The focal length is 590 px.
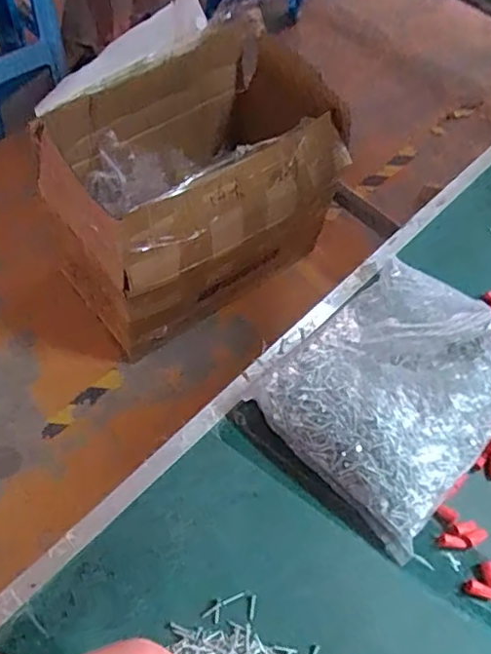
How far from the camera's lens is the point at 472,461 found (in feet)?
1.916

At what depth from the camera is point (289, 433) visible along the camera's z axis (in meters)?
0.578

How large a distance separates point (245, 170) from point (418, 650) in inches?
36.44

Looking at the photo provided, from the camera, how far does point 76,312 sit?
4.790 feet

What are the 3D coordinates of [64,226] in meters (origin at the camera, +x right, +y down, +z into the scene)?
(-0.427, -0.237, 1.357)

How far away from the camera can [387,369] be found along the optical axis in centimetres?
58.3

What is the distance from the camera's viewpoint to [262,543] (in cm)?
53.6

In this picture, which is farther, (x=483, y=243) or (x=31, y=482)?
(x=31, y=482)

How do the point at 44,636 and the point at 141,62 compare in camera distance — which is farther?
the point at 141,62

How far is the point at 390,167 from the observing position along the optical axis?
1.889 metres

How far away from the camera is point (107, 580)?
504 mm

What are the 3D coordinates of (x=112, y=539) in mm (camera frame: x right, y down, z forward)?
(-121, 193, 524)

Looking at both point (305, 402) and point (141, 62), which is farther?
point (141, 62)

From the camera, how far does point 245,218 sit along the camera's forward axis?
126.8cm

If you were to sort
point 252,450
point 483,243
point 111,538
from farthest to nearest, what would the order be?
point 483,243 > point 252,450 > point 111,538

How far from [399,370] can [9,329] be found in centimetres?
117.4

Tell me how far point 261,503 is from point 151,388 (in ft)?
2.937

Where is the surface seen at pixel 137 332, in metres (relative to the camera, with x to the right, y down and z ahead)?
(-0.255, 0.014, 1.370)

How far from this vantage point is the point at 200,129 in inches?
63.77

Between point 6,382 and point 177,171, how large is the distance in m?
0.681

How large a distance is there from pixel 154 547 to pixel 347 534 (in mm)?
177

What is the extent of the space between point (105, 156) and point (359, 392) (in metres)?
1.044

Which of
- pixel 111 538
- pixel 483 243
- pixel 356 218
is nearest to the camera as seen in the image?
pixel 111 538
